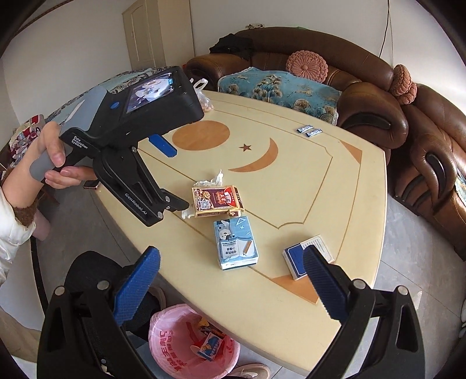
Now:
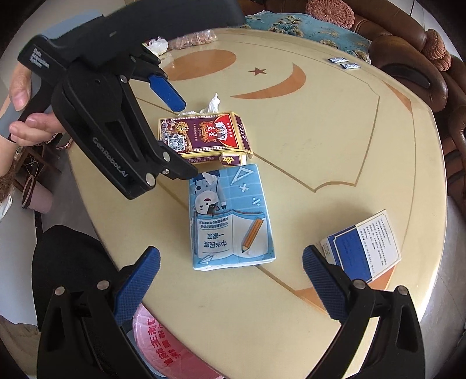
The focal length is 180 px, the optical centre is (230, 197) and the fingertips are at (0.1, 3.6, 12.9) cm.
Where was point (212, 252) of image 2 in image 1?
[229, 255]
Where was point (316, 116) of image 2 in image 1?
[282, 182]
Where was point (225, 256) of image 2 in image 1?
[236, 257]
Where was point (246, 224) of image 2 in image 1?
[244, 243]
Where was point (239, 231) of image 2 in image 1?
[241, 246]
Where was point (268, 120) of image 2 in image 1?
[252, 188]
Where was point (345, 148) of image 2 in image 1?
[299, 202]
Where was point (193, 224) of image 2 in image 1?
[219, 244]
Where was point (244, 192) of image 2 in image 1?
[242, 229]
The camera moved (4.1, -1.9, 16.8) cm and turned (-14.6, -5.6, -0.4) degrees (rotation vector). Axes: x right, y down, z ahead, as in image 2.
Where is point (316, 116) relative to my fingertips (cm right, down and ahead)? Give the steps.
Same point in image 1: (282, 182)
Lens distortion: too large to triangulate
Depth by eye ≈ 23.0 cm
Right of the camera ≈ 13.0 cm
Down from the camera ≈ -12.3 cm
Offset = (right, down, depth) − fingertips = (13.0, -12.3, 23.0) − (0.1, 3.6, 12.9) = (12.9, -15.9, 10.1) cm
Would the fingertips close on that exact spot? no
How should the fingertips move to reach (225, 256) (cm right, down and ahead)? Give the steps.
Same point in image 1: (236, 257)
Lens distortion: too large to triangulate
Depth by eye ≈ 12.7 cm
Right of the camera ≈ -0.4 cm
Down from the camera ≈ 4.4 cm
Offset = (right, down, depth) − fingertips = (-0.4, 4.4, 12.7) − (0.1, 3.6, 12.9) = (-0.5, 0.8, -0.2) cm
Would the fingertips close on that exact spot? yes
